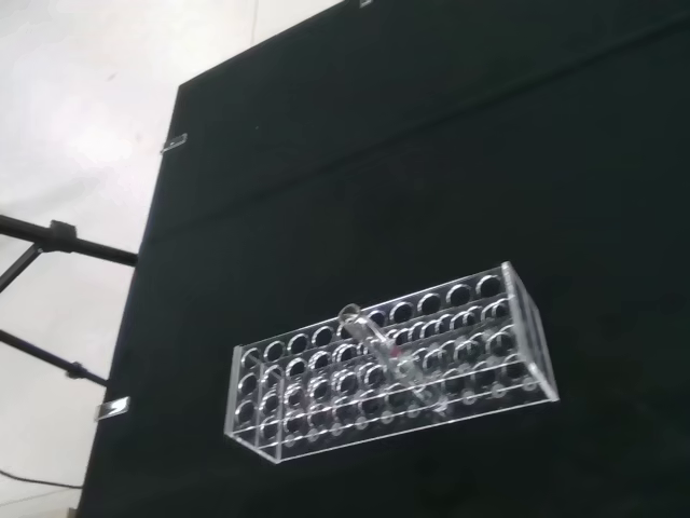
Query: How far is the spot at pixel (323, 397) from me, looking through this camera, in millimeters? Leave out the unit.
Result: 523
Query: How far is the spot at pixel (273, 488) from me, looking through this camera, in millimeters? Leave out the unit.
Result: 562
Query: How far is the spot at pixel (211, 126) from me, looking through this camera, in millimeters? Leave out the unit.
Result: 954
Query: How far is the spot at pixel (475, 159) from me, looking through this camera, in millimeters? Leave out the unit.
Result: 659
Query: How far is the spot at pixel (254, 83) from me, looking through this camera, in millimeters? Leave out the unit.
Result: 962
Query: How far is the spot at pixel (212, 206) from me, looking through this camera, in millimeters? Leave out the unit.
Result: 840
